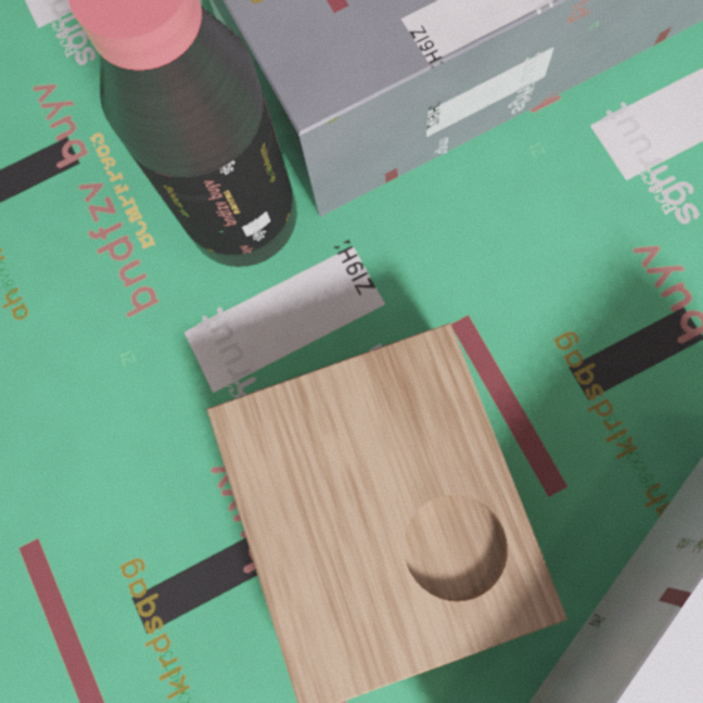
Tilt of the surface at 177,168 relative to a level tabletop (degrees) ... 90 degrees
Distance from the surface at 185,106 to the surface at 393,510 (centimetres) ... 14 cm
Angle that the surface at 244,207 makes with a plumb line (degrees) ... 0 degrees
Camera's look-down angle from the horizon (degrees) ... 77 degrees
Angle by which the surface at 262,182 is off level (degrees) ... 90 degrees
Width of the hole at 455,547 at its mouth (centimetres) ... 3 cm
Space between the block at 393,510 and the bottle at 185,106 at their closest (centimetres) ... 6 cm
